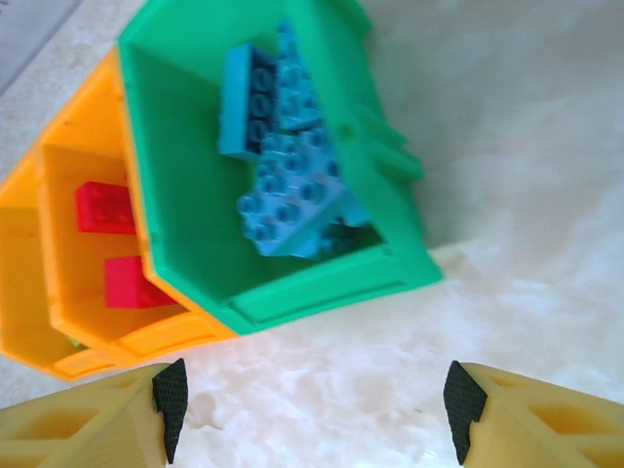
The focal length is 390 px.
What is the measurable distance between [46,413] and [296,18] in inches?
5.60

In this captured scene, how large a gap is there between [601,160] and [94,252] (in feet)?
1.01

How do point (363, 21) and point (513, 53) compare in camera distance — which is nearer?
point (513, 53)

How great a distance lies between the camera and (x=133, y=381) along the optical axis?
3.12 inches

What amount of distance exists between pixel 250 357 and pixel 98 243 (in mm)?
142

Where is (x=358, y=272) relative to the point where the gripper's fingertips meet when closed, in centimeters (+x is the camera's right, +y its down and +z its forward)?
(1.9, -2.0, 7.4)

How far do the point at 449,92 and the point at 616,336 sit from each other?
127 millimetres

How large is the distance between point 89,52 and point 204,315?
357mm

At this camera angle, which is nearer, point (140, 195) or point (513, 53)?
point (513, 53)

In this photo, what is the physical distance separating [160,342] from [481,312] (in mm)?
200

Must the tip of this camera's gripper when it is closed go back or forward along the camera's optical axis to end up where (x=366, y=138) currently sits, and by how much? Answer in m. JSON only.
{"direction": "forward", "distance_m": 0.037}

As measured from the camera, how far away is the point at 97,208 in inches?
10.25

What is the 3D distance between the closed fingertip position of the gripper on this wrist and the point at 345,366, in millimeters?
131

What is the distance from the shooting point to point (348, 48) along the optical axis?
0.19 meters

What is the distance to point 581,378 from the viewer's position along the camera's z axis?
15.4 cm

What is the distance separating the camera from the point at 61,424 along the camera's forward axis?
71 millimetres

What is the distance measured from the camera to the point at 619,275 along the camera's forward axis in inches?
5.81

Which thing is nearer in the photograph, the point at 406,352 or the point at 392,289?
the point at 392,289

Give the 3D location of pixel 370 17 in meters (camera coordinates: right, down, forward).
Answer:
(0.032, -0.124, 0.213)

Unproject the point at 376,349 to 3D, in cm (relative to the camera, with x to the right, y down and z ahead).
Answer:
(3.5, 6.0, 20.7)

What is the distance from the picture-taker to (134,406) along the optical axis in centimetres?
7.0

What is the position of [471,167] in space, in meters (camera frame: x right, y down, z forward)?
(0.075, -0.034, 0.181)

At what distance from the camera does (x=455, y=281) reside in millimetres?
184

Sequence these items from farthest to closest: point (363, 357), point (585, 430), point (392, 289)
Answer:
1. point (363, 357)
2. point (392, 289)
3. point (585, 430)

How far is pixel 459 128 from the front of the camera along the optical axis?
18.4 cm

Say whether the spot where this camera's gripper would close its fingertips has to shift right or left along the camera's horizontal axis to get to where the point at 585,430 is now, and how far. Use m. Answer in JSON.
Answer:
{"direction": "right", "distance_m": 0.048}

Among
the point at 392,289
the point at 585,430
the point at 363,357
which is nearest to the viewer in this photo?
the point at 585,430
